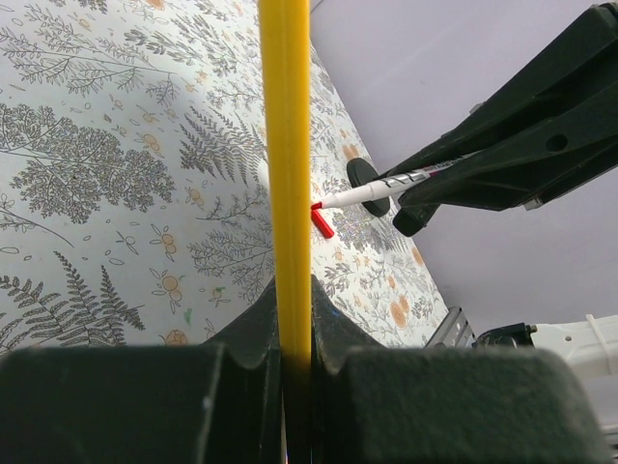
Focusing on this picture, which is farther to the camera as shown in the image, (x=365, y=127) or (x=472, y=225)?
(x=365, y=127)

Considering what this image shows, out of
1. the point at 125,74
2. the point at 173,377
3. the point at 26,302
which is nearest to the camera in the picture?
the point at 173,377

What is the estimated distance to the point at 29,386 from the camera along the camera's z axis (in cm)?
3.3

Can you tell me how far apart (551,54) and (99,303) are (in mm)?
284

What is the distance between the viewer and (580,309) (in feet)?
2.206

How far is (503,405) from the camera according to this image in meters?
0.032

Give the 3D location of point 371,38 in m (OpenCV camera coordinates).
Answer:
(0.151, -0.426, 0.813)

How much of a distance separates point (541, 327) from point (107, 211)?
1.590 feet

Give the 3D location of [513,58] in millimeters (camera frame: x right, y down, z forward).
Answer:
(385, -321, 680)

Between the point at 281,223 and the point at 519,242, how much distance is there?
2.518 ft

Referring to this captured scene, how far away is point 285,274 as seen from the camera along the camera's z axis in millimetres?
69

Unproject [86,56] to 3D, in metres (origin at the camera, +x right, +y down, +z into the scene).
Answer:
(-0.178, -0.148, 0.310)

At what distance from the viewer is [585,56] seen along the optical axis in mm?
177

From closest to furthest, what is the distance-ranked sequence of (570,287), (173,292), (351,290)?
1. (173,292)
2. (351,290)
3. (570,287)

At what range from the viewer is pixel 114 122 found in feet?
0.993

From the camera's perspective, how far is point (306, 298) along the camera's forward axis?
7.3 cm

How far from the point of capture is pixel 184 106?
1.255 feet

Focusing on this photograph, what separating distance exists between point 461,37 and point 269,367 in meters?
0.822

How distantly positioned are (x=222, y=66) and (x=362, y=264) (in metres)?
0.322

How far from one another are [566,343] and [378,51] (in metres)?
0.656

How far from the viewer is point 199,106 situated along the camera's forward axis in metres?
0.401

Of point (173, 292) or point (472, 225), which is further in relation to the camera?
point (472, 225)
